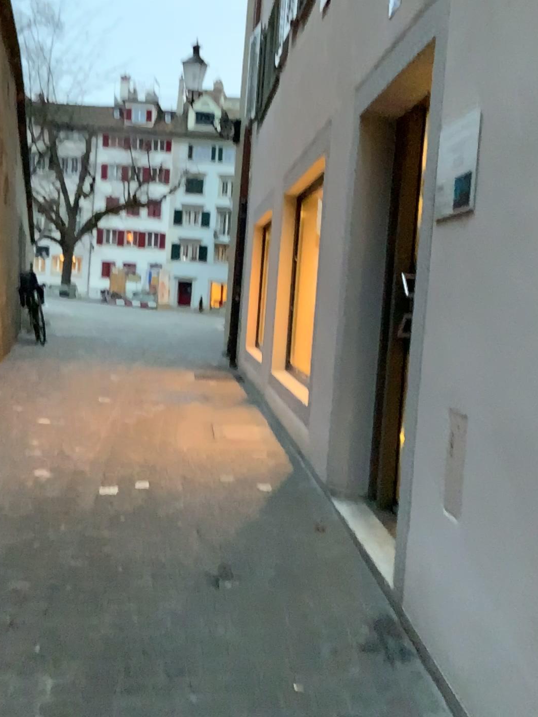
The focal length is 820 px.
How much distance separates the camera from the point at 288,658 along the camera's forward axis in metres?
2.61

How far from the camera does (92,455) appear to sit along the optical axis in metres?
4.77

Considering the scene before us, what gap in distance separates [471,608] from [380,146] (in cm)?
278

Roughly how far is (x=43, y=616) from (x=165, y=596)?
16.9 inches

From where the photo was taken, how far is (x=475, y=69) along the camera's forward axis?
246cm

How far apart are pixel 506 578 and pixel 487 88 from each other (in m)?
1.37

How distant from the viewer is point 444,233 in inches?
104

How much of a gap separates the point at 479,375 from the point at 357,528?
1.66m

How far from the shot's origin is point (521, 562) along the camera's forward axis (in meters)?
1.96

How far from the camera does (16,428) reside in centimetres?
498

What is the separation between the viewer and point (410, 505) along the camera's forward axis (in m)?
2.91

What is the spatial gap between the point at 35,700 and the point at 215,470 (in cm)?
253

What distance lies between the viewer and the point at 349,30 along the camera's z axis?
14.8ft

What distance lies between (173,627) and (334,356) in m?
2.04

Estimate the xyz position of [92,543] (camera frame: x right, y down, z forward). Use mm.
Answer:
(-750, 787, 3543)

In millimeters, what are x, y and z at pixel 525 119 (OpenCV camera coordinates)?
(660, -616, 2067)

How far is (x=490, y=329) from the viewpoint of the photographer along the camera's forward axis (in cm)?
223

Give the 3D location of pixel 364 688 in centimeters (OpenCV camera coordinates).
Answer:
(28, 97, 245)
